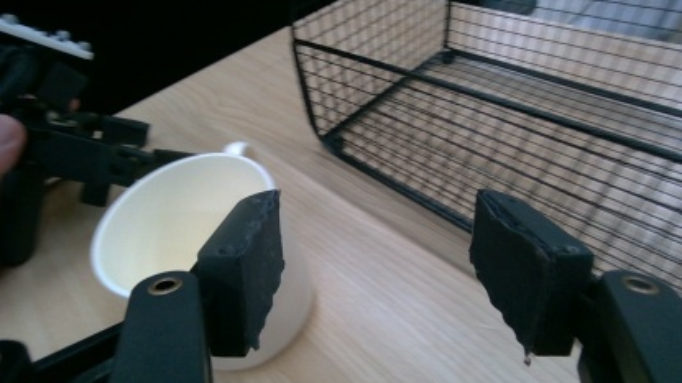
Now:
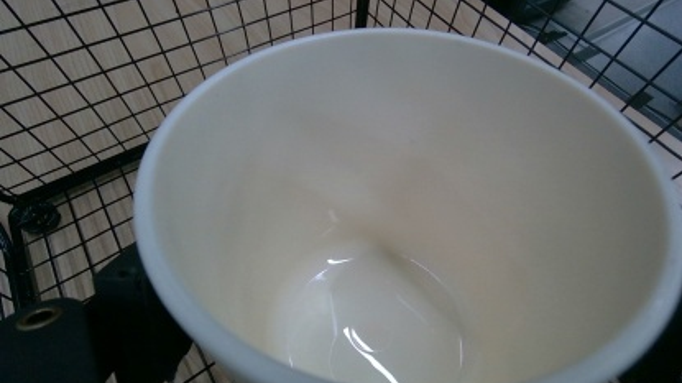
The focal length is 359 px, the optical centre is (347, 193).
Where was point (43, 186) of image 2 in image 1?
[330, 130]
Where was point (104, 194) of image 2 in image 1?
[357, 130]
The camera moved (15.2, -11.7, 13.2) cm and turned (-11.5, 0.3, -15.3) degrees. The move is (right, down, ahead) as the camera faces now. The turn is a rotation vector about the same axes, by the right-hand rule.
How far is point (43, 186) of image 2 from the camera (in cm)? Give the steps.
In image 1: (330, 130)
Lens distortion: small
Corrected for the turn = (330, 130) rotated by (11.5, -0.3, 15.3) degrees = (355, 50)
Shift in x = 355 - 43 = 312 px
Pixels from centre = 355 - 347 = 8 px
Depth = (focal length · move right - pixels from centre · move ahead) / shift = (359 · 15.2 - 8 · 13.2) / 312 = (5456.8 - 105.6) / 312 = 5351.2 / 312 = 17.2 cm
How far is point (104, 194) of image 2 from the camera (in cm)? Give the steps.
In image 1: (357, 130)
Lens distortion: small
Corrected for the turn = (357, 130) rotated by (11.5, -0.3, 15.3) degrees = (383, 58)
Shift in x = 383 - 104 = 279 px
Pixels from centre = 383 - 347 = 36 px
Depth = (focal length · move right - pixels from centre · move ahead) / shift = (359 · 15.2 - 36 · 13.2) / 279 = (5456.8 - 475.2) / 279 = 4981.6 / 279 = 17.9 cm
